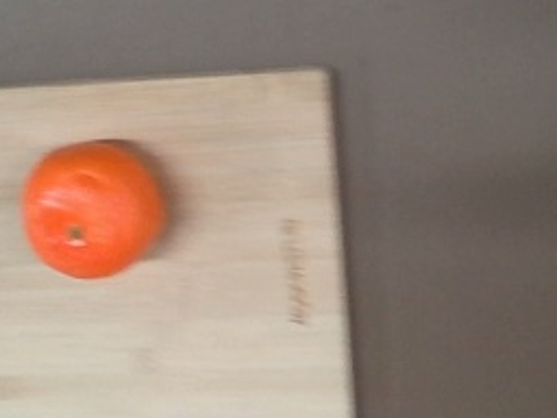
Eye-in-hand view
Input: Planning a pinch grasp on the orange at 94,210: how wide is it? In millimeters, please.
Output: I'd estimate 76 mm.
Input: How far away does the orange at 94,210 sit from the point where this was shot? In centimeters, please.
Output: About 44.0 cm.
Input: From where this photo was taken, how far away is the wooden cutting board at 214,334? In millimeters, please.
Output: It's roughly 529 mm from the lens.
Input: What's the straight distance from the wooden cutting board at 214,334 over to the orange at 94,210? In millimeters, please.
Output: Roughly 124 mm.
